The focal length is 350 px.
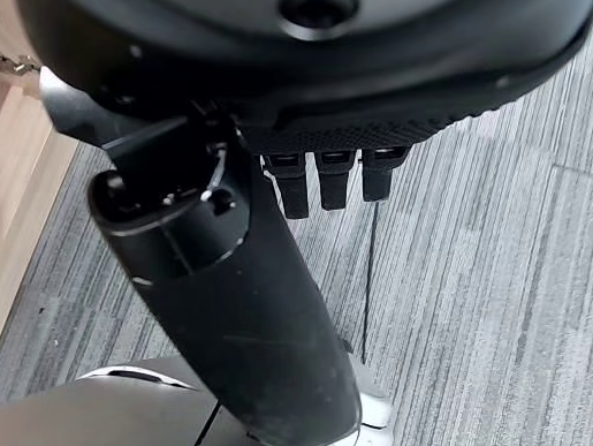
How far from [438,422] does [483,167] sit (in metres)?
0.332

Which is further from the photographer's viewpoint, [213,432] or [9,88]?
[9,88]

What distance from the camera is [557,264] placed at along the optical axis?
0.436m

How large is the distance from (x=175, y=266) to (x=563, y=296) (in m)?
0.516

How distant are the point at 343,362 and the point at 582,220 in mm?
484

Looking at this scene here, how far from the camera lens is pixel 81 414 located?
4.36 inches

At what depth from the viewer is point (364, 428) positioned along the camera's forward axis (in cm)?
23.5

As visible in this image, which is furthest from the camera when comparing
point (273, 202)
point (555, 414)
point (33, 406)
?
point (555, 414)

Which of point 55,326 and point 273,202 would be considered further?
point 55,326

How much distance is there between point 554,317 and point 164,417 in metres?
0.480

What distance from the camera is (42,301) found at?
1.595 feet

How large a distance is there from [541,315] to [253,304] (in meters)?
0.484

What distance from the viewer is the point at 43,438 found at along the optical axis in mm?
96

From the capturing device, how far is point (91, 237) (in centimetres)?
49.9

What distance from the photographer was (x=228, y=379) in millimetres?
81

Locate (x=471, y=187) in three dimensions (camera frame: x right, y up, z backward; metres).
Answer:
(0.232, 0.047, -0.464)

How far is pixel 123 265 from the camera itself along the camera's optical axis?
0.203ft

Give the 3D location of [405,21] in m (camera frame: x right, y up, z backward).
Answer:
(0.013, 0.023, -0.041)

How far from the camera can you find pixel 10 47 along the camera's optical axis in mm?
371

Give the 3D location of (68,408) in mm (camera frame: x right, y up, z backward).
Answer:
(-76, -62, -112)

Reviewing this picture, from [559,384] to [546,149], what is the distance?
29.7cm

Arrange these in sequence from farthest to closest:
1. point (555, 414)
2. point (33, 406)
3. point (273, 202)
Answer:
point (555, 414), point (33, 406), point (273, 202)

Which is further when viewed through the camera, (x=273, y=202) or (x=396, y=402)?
(x=396, y=402)
